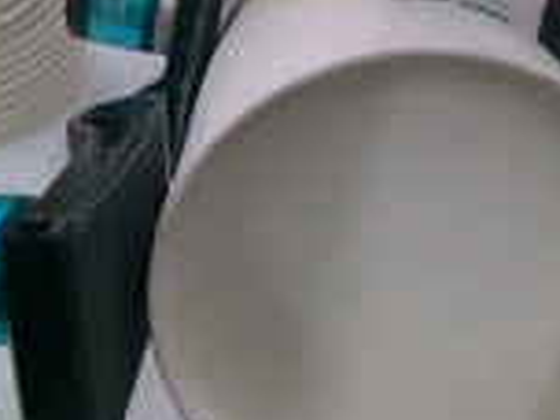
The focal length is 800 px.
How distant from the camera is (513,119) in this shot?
7.5 centimetres

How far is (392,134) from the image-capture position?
7.5 cm

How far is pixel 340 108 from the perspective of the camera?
0.244 ft

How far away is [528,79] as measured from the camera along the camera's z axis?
0.073 metres

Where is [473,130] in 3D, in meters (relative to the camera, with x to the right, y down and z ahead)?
(0.019, -0.008, 0.075)

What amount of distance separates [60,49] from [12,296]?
168 millimetres

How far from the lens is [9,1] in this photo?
0.200 meters

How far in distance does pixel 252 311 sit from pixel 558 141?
3.5 centimetres

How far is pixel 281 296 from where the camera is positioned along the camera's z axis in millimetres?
83

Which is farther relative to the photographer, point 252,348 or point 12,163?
point 12,163

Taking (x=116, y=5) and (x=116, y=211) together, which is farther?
(x=116, y=5)

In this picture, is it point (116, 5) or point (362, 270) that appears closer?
point (362, 270)

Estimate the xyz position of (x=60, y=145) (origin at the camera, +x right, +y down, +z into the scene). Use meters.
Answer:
(-0.066, -0.020, 0.246)

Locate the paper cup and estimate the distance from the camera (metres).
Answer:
(418, 296), 0.083 metres

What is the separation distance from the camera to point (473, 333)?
0.085 meters

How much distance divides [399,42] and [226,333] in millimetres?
35

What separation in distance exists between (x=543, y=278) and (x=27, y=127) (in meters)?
0.193

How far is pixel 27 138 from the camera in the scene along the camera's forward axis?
0.806 feet
